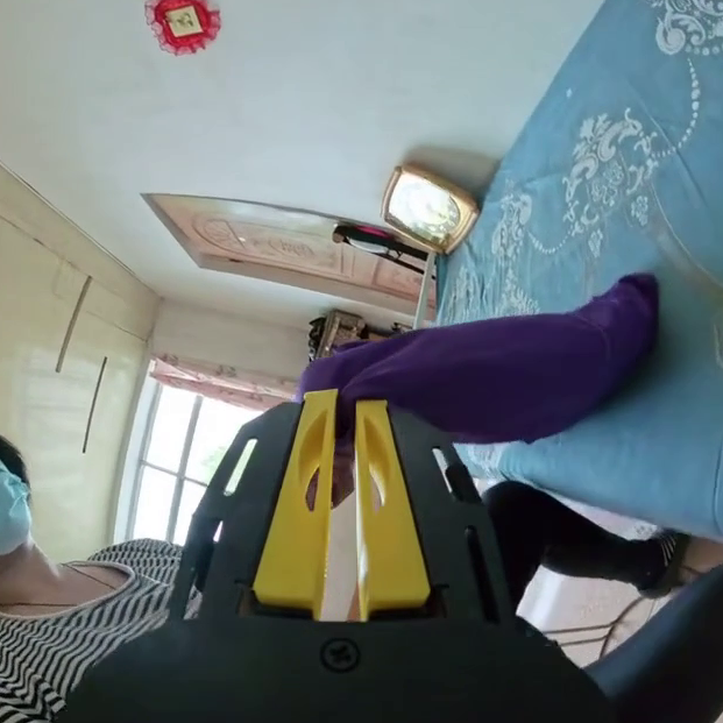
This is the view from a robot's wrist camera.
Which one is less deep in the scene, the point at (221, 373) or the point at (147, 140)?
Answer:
the point at (147, 140)
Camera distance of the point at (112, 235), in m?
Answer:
2.28 meters
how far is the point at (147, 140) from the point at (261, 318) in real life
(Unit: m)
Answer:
2.66 meters
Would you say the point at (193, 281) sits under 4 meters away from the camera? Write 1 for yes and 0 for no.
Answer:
1
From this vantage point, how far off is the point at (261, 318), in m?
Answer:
3.79 meters
